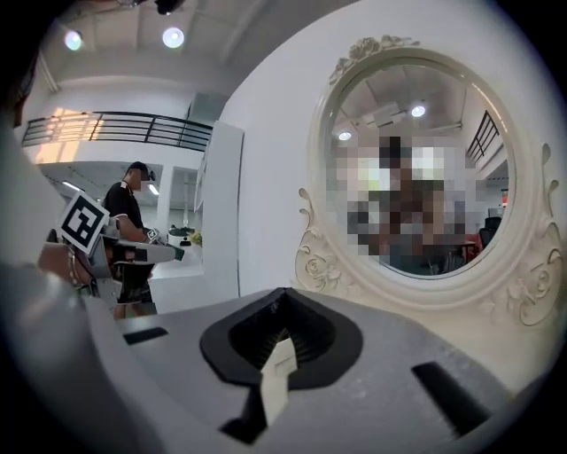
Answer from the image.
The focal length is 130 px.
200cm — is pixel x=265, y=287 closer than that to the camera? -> Yes.
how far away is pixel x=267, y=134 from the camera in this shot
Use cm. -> 69.7
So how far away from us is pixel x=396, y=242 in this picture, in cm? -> 23.2
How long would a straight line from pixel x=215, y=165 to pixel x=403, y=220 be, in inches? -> 41.5
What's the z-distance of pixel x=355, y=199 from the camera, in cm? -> 31.0
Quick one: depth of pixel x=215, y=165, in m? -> 0.853
